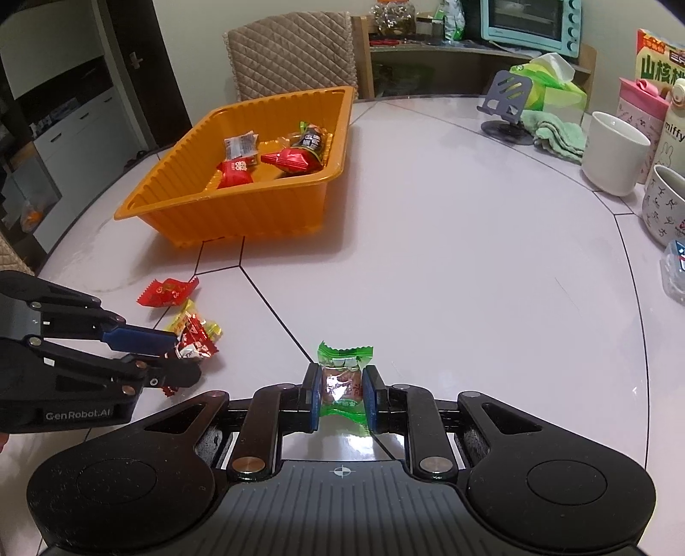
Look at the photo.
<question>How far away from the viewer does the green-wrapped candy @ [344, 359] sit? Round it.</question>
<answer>Roughly 15 cm.</answer>
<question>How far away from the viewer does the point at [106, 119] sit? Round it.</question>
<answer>Roughly 184 cm.</answer>
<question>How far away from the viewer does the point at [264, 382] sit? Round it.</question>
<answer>Roughly 19 cm.</answer>
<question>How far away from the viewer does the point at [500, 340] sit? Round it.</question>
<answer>Roughly 19 cm.</answer>
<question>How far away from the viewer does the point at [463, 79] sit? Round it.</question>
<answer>Roughly 108 cm.</answer>
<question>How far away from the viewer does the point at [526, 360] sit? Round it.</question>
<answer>Roughly 18 cm.</answer>
